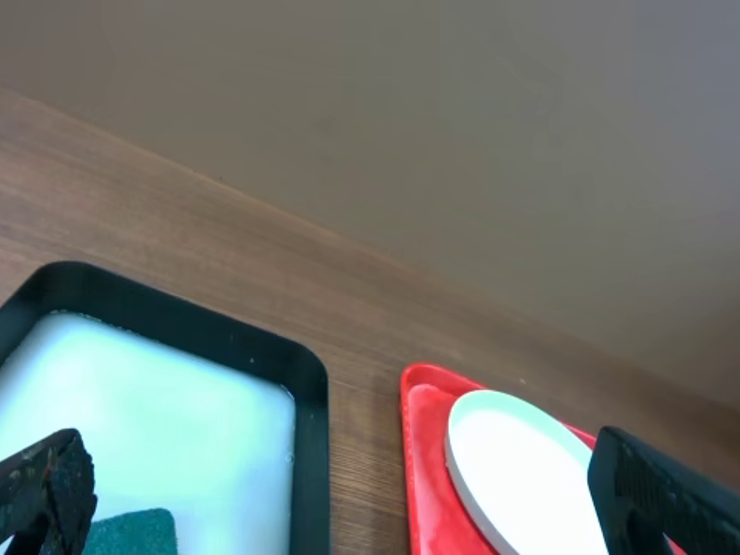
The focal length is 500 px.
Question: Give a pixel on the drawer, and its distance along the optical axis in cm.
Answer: I can't find the drawer in this picture.

Question: Estimate depth: the white plate. [cm]
Answer: Somewhere near 41.1 centimetres.

